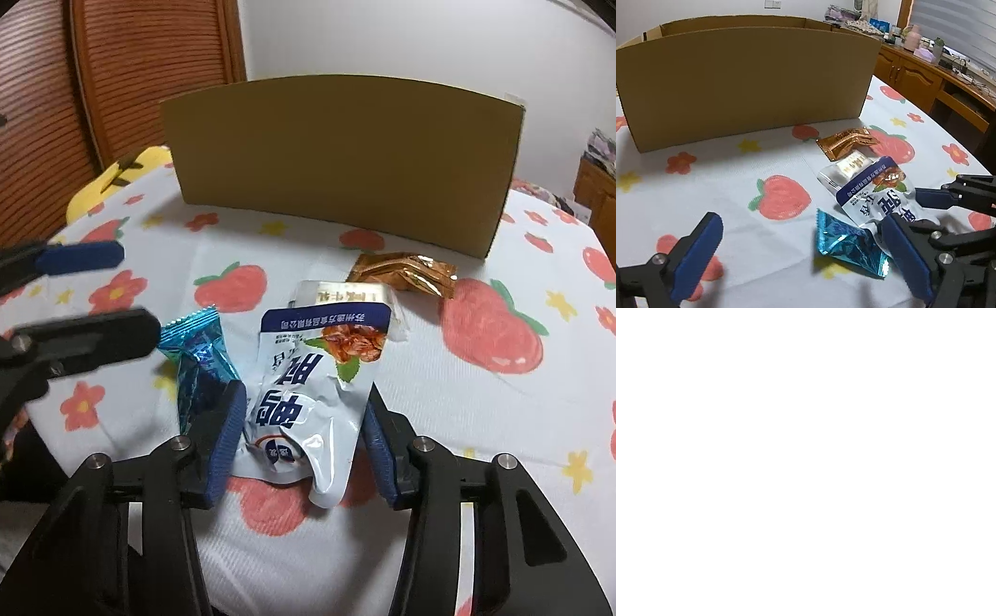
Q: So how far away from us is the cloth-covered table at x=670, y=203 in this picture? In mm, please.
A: 148 millimetres
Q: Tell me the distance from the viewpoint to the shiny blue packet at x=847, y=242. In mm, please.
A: 131 millimetres
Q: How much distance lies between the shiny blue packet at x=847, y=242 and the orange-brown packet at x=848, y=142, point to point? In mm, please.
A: 122 millimetres
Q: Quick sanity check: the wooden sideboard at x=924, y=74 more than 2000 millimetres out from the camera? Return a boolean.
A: false
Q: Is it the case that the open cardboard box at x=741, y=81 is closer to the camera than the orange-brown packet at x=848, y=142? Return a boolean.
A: true
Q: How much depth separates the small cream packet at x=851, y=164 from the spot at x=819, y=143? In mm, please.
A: 43 millimetres
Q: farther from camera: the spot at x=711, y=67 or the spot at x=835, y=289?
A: the spot at x=711, y=67
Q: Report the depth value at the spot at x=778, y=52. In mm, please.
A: 186 millimetres
